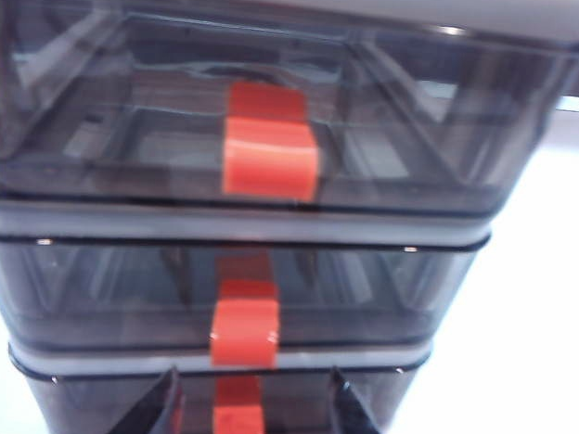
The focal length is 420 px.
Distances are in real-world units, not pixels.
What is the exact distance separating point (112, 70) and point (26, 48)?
0.01 m

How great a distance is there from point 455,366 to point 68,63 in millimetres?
201

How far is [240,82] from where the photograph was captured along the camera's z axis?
0.08m

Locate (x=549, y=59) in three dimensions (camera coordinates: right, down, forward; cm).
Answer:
(5.3, -3.2, 8.5)

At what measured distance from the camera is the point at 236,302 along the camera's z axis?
11.0 centimetres

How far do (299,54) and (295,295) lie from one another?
66 mm

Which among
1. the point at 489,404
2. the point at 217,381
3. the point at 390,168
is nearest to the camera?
the point at 390,168

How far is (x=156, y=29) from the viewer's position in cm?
7.4

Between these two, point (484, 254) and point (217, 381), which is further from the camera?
point (484, 254)

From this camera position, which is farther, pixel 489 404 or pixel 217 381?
pixel 489 404

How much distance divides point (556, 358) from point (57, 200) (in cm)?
23.6

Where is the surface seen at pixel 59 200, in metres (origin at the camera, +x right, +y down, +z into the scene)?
(-0.049, -0.003, 0.091)

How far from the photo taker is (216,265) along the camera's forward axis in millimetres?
108

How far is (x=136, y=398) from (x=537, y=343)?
0.20m

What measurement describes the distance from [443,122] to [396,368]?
0.281 ft

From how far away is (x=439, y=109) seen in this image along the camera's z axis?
0.297 feet

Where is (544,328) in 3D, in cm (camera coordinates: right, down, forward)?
(14.1, 6.2, 23.2)

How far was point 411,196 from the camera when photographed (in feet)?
0.33

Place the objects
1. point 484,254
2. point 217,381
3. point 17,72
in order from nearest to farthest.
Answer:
point 17,72, point 217,381, point 484,254

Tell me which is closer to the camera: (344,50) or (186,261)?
(344,50)

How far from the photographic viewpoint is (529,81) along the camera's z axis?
8.8 cm

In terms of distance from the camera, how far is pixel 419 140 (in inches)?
3.72

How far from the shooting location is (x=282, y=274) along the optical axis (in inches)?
4.47
